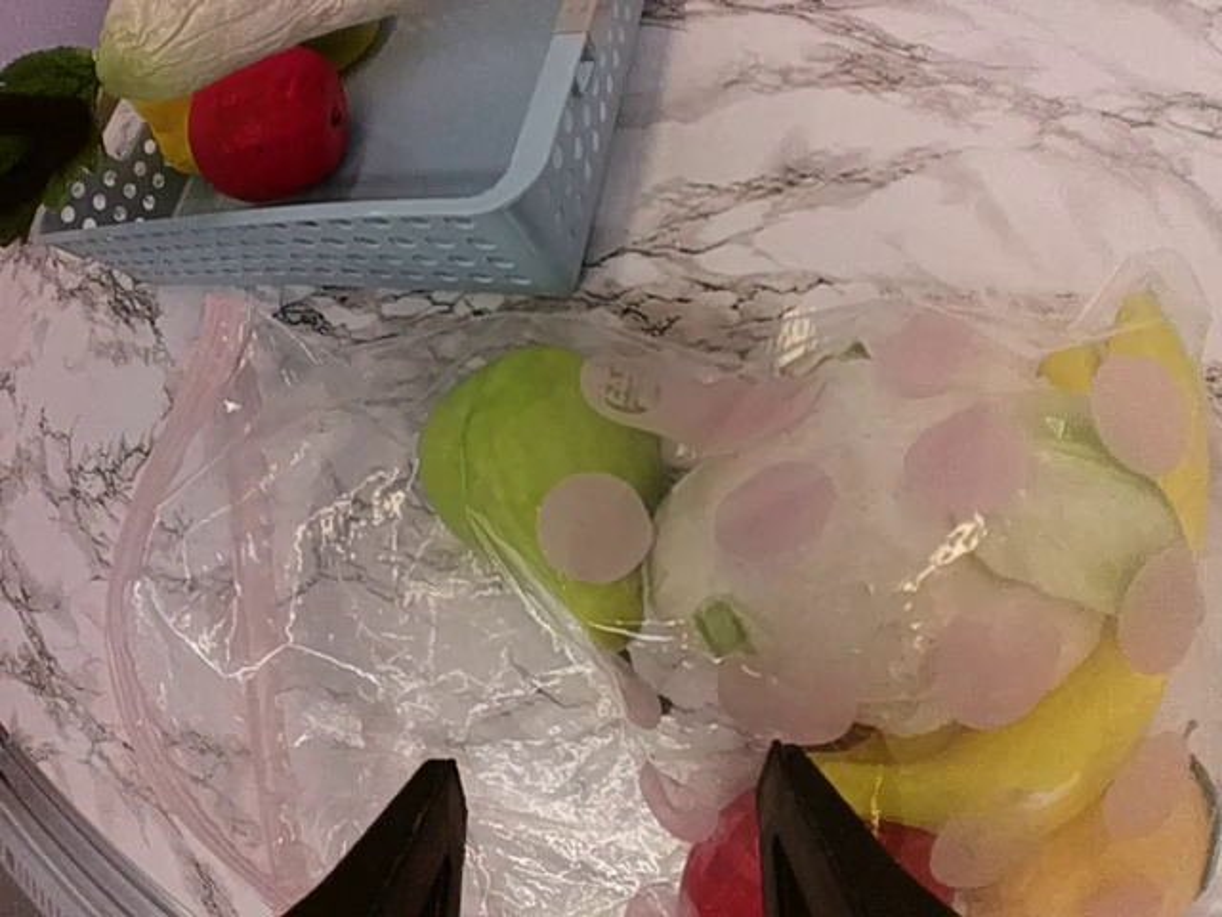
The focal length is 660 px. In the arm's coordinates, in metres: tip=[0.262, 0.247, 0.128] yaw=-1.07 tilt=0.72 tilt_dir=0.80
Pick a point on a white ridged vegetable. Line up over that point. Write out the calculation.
White ridged vegetable: pixel (163, 48)
Spot straight below the gripper: (658, 726)
Offset right in the image ≈ -0.111 m
Offset up in the image ≈ 0.160 m
Image right, in the arm's axes = (cos(yaw), sin(yaw)) = (cos(-1.07), sin(-1.07)) = (0.480, -0.877)
Image up, in the arm's axes = (-sin(yaw), cos(yaw)) = (0.877, 0.480)
Move = offset right × image right + offset up × image up = -0.111 × (0.480, -0.877) + 0.160 × (0.877, 0.480) = (0.087, 0.174) m
Target = tip + move = (0.262, 0.247) + (0.087, 0.174) = (0.349, 0.421) m
Length of the move = √(0.087² + 0.174²) = 0.195 m
Already lined up (within 0.02 m)? 0.195 ≥ 0.02, so no
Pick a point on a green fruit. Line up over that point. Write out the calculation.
Green fruit: pixel (516, 430)
Spot straight below the gripper: (658, 726)
Offset right in the image ≈ -0.034 m
Offset up in the image ≈ 0.070 m
Image right, in the arm's axes = (cos(yaw), sin(yaw)) = (cos(-1.07), sin(-1.07)) = (0.480, -0.877)
Image up, in the arm's axes = (-sin(yaw), cos(yaw)) = (0.877, 0.480)
Move = offset right × image right + offset up × image up = -0.034 × (0.480, -0.877) + 0.070 × (0.877, 0.480) = (0.045, 0.063) m
Target = tip + move = (0.262, 0.247) + (0.045, 0.063) = (0.307, 0.310) m
Length of the move = √(0.045² + 0.063²) = 0.077 m
Already lined up (within 0.02 m)? 0.077 ≥ 0.02, so no
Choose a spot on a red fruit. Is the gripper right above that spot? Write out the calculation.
Red fruit: pixel (270, 125)
Spot straight below the gripper: (658, 726)
Offset right in the image ≈ -0.159 m
Offset up in the image ≈ 0.214 m
Image right, in the arm's axes = (cos(yaw), sin(yaw)) = (cos(-1.07), sin(-1.07)) = (0.480, -0.877)
Image up, in the arm's axes = (-sin(yaw), cos(yaw)) = (0.877, 0.480)
Move = offset right × image right + offset up × image up = -0.159 × (0.480, -0.877) + 0.214 × (0.877, 0.480) = (0.111, 0.242) m
Target = tip + move = (0.262, 0.247) + (0.111, 0.242) = (0.373, 0.489) m
Length of the move = √(0.111² + 0.242²) = 0.266 m
Lined up (within 0.02 m)? 0.266 ≥ 0.02, so no
